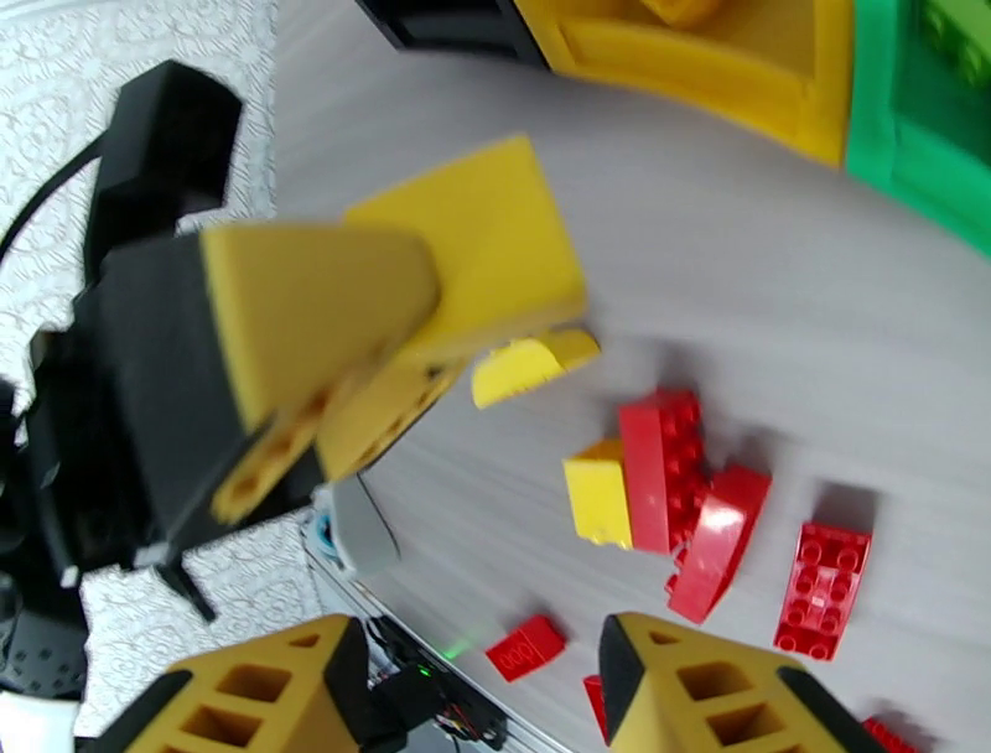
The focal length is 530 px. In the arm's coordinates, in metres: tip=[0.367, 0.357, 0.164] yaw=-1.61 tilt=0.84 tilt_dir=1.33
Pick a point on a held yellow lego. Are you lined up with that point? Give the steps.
Held yellow lego: pixel (497, 249)
Spot straight below the gripper: (773, 422)
Gap right in the image ~ -0.017 m
Gap up in the image ~ 0.068 m
Image right, in the arm's axes = (cos(yaw), sin(yaw)) = (cos(-1.61), sin(-1.61)) = (-0.039, -0.999)
Image up, in the arm's axes = (-sin(yaw), cos(yaw)) = (0.999, -0.039)
Move = gap right * image right + gap up * image up = -0.017 * (-0.039, -0.999) + 0.068 * (0.999, -0.039) = (0.069, 0.014) m
New position = tip + move = (0.367, 0.357) + (0.069, 0.014) = (0.436, 0.371) m
Distance to move = sqrt(0.069**2 + 0.014**2) = 0.070 m
Lined up (within 0.02 m)? 0.070 >= 0.02, so no
